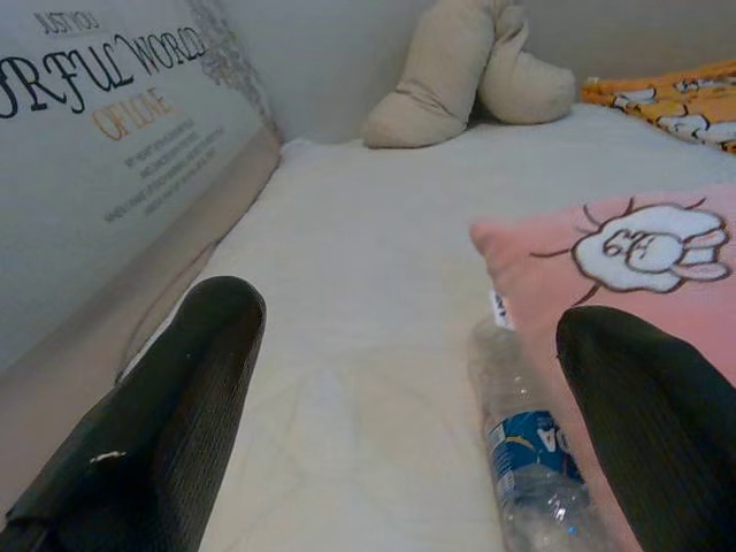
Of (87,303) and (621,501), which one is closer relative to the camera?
(621,501)

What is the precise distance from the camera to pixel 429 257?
0.599 metres

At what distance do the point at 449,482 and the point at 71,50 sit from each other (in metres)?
0.635

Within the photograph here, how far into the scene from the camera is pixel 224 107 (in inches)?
35.96

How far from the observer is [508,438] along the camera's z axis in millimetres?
306

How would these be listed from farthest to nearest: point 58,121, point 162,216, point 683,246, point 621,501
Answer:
point 162,216, point 58,121, point 683,246, point 621,501

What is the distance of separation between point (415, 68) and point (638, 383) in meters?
1.084

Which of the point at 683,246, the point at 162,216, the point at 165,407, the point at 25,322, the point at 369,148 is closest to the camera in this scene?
the point at 165,407

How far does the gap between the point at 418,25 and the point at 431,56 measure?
0.114m

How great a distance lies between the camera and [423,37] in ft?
3.398

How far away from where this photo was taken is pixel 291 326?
0.514 m

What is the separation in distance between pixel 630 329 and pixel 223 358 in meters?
0.073

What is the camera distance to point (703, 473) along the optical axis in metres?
0.063

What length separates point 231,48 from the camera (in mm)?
1053

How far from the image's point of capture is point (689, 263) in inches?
9.92

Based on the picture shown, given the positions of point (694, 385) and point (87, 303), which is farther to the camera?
point (87, 303)

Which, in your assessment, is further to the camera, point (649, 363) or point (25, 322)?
point (25, 322)

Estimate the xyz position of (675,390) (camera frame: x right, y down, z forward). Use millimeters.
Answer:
(45, 16, 70)

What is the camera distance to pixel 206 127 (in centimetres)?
82.4

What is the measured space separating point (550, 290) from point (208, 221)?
60.3 centimetres

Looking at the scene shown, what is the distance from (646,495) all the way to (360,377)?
35.8cm

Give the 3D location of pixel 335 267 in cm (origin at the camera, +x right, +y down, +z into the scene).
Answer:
(-4.6, -1.6, 61.9)

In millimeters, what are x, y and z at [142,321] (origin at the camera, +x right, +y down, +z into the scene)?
(-265, 48, 545)
